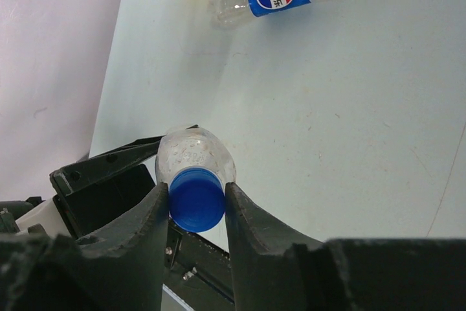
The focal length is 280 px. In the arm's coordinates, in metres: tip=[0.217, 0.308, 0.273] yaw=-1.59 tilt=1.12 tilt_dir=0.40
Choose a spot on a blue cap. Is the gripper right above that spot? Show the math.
Blue cap: pixel (197, 195)
Spot straight below the gripper: (335, 182)
Error right in the image ≈ 0.012 m, ignoring height (the point only appears left of the landing spot because of the viewpoint)
Error up in the image ≈ -0.003 m
Image right, in the arm's axes = (cos(yaw), sin(yaw)) = (cos(-1.59), sin(-1.59)) = (-0.019, -1.000)
Image up, in the arm's axes = (-sin(yaw), cos(yaw)) = (1.000, -0.019)
Move = error right · image right + error up · image up = 0.012 · (-0.019, -1.000) + (-0.003) · (1.000, -0.019) = (-0.003, -0.012) m
New position = tip + move = (0.217, 0.308) + (-0.003, -0.012) = (0.214, 0.296) m
Distance to move = √((-0.003)² + (-0.012)²) = 0.012 m
Lined up (within 0.02 m)? 0.012 < 0.02, so yes
